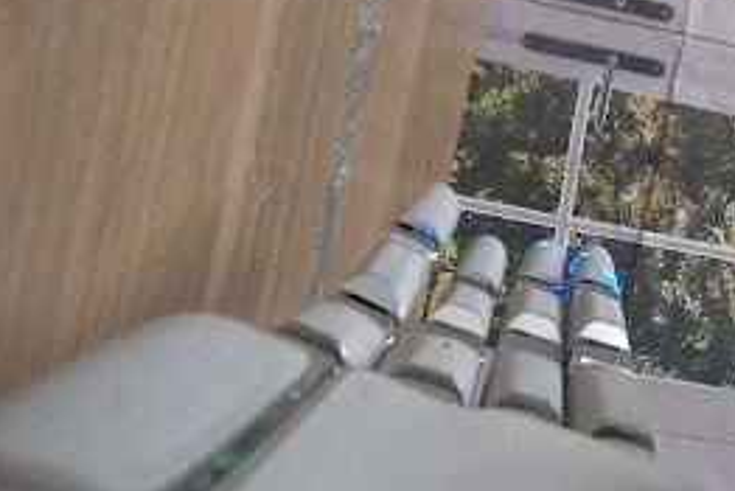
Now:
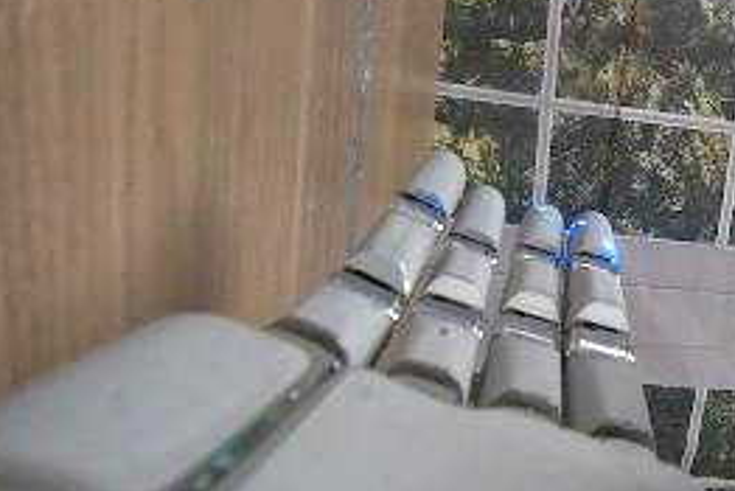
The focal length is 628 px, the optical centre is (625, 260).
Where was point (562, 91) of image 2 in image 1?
[581, 210]
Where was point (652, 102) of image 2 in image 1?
[678, 228]
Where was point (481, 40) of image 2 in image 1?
[498, 152]
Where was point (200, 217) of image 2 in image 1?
out of view
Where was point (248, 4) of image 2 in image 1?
[137, 44]
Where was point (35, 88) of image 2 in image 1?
out of view
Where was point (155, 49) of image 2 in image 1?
out of view
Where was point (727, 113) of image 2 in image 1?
out of view
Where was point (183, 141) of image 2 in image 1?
out of view
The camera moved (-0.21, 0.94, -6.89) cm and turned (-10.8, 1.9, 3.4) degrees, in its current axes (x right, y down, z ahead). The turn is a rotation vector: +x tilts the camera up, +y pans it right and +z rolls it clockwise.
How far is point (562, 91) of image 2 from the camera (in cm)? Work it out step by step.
In image 1: (581, 210)
Lens distortion: small, but non-square pixels can throw off triangulation
Depth by eye ≈ 60.7 cm
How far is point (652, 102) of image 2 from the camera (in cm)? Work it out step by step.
In image 1: (678, 228)
Lens distortion: small, but non-square pixels can throw off triangulation
Depth by eye ≈ 62.1 cm
